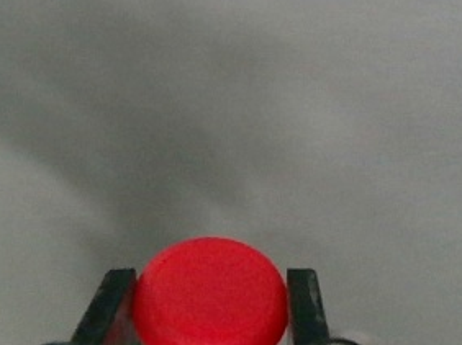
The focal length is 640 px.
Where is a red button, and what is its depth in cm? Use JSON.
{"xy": [210, 303], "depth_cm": 13.5}
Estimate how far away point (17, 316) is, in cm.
24.9
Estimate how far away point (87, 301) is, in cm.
23.8
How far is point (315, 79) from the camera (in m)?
0.179
